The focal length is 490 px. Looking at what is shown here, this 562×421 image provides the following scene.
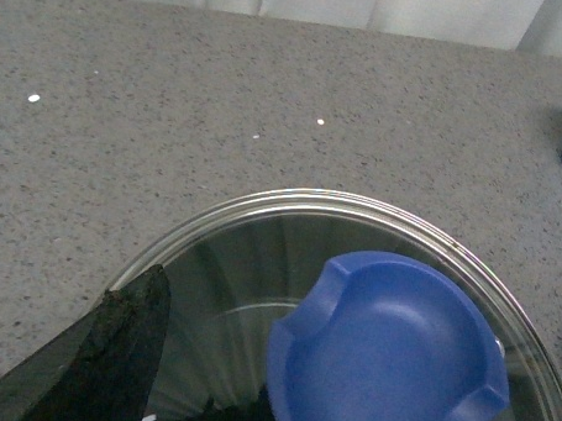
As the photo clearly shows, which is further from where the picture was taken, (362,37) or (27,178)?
(362,37)

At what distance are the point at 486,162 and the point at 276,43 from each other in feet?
0.629

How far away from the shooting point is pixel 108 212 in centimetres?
27.8

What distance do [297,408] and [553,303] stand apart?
0.257 m

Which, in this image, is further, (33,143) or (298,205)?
(33,143)

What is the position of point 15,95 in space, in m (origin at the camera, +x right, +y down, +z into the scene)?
(-0.163, -0.071, 0.315)

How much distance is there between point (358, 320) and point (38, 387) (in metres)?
0.074

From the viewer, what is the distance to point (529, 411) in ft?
0.542

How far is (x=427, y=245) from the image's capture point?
0.613ft

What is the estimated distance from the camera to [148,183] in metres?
0.295

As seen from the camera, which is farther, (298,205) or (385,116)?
(385,116)

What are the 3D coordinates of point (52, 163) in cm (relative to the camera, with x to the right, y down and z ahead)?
(-12.9, -2.7, 29.0)

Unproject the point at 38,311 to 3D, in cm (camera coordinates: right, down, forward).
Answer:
(-11.2, 4.7, 24.0)

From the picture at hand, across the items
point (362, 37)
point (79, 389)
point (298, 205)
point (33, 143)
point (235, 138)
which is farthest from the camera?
point (362, 37)

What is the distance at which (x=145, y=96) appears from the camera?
1.101 feet

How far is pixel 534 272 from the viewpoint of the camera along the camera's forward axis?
312mm

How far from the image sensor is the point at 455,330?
0.122 meters

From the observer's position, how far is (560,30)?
1.553ft

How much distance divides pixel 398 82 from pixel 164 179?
8.51 inches

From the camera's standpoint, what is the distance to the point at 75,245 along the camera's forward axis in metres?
0.263

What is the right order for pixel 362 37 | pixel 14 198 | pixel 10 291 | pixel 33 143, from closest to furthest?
pixel 10 291
pixel 14 198
pixel 33 143
pixel 362 37

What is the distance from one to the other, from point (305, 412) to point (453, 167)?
0.944 ft

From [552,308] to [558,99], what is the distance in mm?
239
